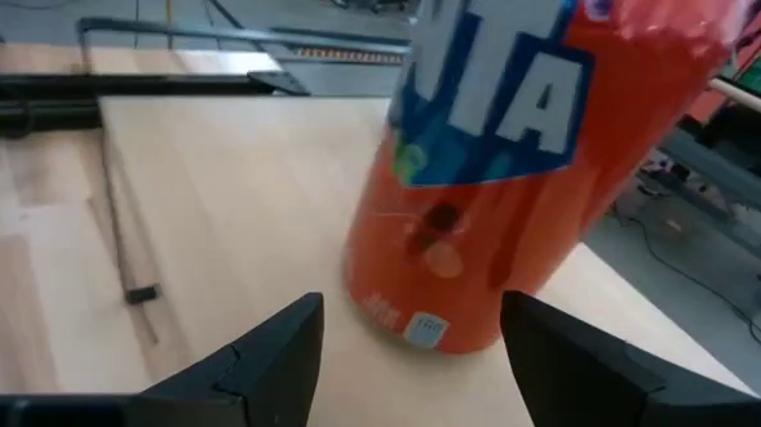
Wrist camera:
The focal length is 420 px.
gripper to the orange can near (510, 168): go left or go right?
right
Where does the orange can near (510, 168) lie vertically with respect to the gripper's line of approach, according to the wrist camera in cm? Leave out the unit. Count down as positive.
-3.7
